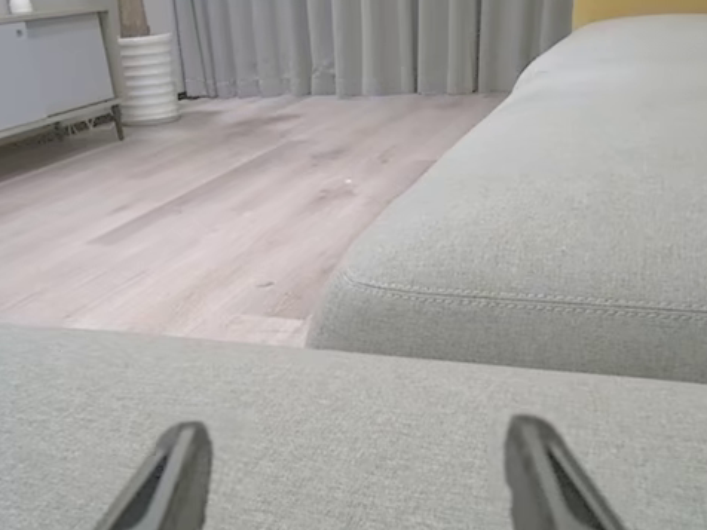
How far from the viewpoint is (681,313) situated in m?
0.472

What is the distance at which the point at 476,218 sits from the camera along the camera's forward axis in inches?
23.35

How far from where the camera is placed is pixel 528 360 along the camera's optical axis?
497mm

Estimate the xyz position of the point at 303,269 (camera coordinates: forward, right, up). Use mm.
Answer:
(1533, -103, -12)

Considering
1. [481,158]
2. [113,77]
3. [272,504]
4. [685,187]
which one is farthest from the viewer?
[113,77]

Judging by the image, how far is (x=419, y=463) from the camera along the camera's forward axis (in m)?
0.248

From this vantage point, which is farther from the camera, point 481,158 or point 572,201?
point 481,158

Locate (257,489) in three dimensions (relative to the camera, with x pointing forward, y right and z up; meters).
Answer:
(0.239, -0.032, -0.075)

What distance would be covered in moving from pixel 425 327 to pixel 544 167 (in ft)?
0.772

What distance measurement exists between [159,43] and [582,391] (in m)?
3.344

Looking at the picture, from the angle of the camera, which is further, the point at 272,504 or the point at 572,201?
the point at 572,201

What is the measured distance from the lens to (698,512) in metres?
0.214

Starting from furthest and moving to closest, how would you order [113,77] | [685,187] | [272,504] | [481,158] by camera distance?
[113,77] → [481,158] → [685,187] → [272,504]

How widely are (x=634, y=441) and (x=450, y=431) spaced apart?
0.217 feet

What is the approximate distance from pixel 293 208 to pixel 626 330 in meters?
1.545

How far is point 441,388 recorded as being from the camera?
314 mm

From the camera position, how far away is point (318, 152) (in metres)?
2.617

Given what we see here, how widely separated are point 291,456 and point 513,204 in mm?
395

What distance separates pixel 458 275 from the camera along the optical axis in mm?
537

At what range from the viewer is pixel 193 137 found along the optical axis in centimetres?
305.6

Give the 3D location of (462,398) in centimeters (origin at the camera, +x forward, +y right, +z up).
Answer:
(30.3, 4.6, -5.6)

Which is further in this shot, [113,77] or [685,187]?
[113,77]

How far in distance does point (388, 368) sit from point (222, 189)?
6.345 ft
